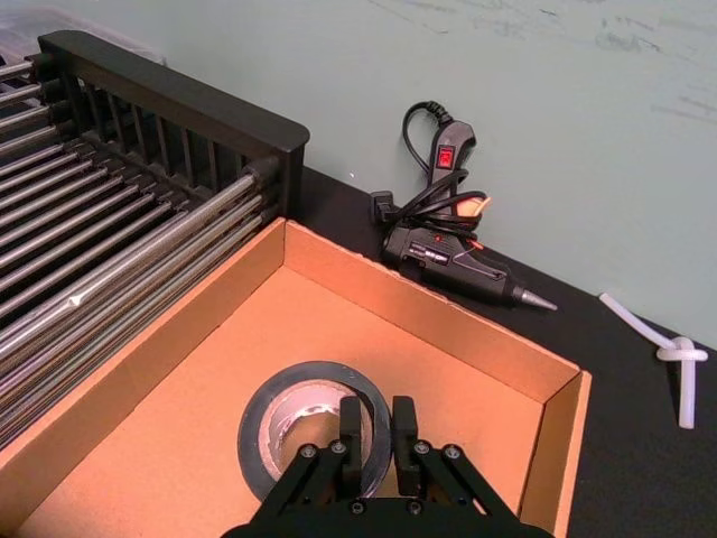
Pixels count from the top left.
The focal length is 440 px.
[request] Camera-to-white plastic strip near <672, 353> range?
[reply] 28.7cm
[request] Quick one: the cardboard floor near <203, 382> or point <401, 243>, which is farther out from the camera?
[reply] point <401, 243>
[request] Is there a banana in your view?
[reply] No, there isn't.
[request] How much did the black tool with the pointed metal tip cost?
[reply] I can't tell its price from the photo.
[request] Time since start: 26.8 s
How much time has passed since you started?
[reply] 26.8 s
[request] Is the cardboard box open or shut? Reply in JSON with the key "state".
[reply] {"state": "open"}
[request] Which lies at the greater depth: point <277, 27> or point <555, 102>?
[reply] point <277, 27>
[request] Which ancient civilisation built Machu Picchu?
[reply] The Inca
